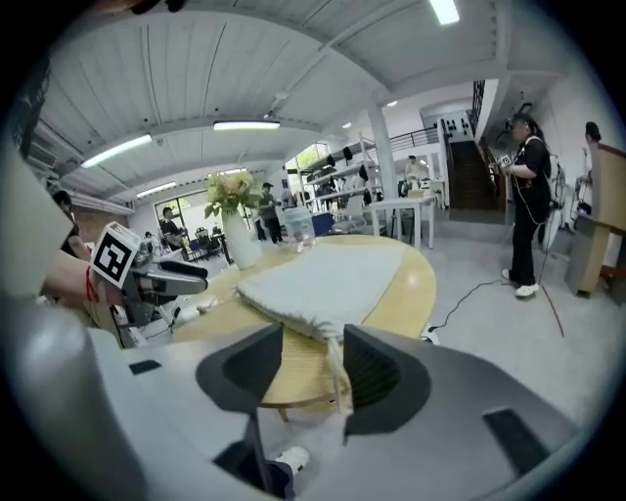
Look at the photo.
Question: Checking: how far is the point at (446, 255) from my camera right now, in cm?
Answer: around 162.7 centimeters

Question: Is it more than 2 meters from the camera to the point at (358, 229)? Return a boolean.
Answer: true

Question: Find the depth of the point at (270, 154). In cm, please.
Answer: around 416.8 centimeters

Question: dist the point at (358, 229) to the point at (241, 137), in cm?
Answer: around 343.8 centimeters

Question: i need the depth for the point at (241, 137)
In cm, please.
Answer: around 273.0 centimeters

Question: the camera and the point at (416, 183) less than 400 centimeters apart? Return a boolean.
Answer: true

